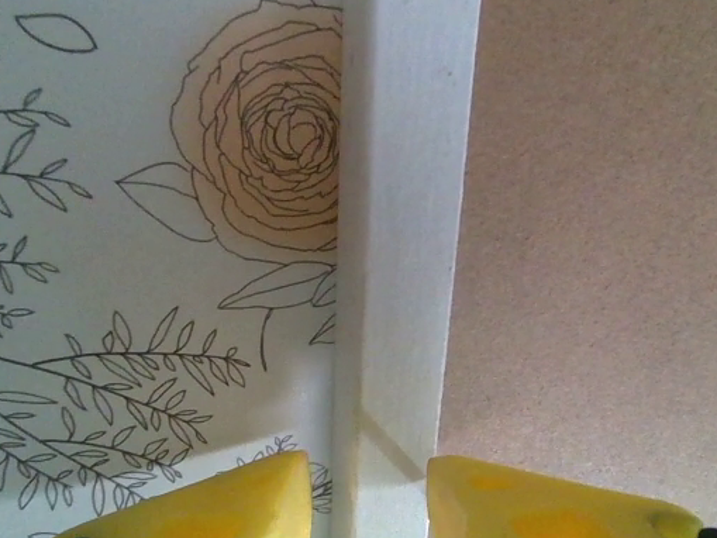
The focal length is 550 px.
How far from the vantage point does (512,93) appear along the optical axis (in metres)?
0.087

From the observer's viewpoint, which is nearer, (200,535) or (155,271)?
(200,535)

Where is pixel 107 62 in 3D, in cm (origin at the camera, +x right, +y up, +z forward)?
(-3.5, 2.9, 7.8)

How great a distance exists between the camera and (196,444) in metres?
0.101

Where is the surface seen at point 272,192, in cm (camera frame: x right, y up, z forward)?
(-1.4, 1.2, 8.9)

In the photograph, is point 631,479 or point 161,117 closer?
point 161,117

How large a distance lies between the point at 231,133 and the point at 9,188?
3.2cm

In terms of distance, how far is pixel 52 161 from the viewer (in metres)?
0.080

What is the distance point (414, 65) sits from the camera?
80 millimetres

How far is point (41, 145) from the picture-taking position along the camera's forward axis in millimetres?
79

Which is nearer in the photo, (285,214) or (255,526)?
(255,526)

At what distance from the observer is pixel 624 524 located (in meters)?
0.066

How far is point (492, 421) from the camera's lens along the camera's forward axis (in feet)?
0.343

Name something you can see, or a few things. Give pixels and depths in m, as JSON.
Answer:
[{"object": "brown board", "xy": [633, 219], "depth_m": 0.097}]

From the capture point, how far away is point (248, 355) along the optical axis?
97 mm

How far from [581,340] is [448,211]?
3.9 cm

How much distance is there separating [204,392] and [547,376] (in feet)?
0.208
